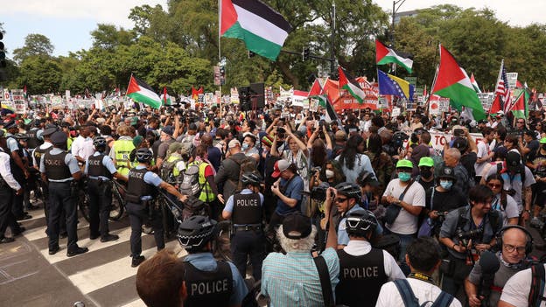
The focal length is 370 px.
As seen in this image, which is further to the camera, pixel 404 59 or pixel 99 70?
pixel 99 70

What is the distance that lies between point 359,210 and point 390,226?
1663 mm

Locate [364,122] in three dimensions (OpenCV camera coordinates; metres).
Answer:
(3.59, -1.24, 14.40)

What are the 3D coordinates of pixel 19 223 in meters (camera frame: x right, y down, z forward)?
(-5.47, 1.51, 7.92)

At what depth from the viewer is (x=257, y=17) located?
25.1 feet

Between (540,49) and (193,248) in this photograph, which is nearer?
(193,248)

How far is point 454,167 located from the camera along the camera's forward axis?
5340 millimetres

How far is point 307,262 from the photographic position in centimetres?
266

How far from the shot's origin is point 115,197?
804 centimetres

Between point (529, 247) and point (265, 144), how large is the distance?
5187 mm

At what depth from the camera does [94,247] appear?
6.69 metres

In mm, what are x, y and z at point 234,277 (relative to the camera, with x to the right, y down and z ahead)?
(-279, 912, 2693)

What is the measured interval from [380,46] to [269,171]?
8344mm

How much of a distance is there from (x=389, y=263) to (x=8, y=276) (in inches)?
232

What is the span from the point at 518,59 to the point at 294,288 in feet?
153

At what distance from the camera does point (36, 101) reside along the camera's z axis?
42.2m

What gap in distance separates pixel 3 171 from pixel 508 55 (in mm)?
46386

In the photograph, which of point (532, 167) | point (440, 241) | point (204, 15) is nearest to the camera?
point (440, 241)

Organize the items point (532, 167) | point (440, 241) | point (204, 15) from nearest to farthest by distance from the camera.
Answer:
point (440, 241) < point (532, 167) < point (204, 15)

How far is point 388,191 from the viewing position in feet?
15.2

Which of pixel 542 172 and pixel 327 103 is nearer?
pixel 542 172

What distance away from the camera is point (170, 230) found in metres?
7.45

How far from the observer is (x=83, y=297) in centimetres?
506
